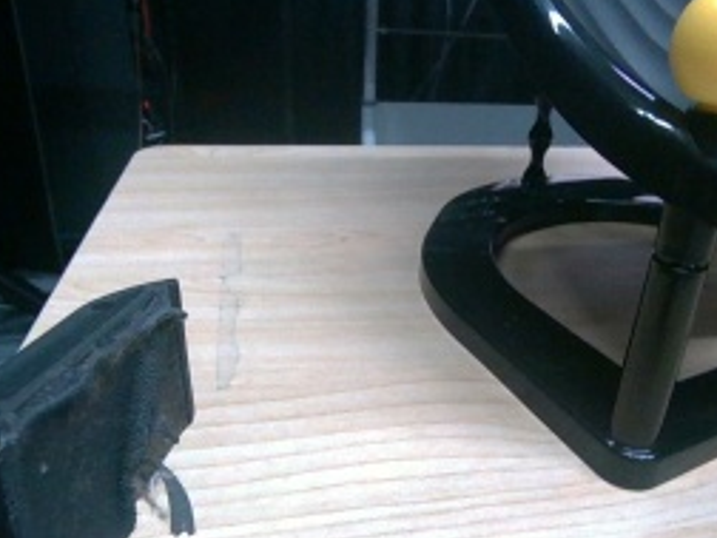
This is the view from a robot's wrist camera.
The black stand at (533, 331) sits 257 millimetres from the camera.
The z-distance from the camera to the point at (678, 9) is 226 millimetres.
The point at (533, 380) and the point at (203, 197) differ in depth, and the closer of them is the point at (533, 380).
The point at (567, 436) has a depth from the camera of 208 millimetres.
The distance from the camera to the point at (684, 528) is 175 millimetres.
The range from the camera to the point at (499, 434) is 214 millimetres.
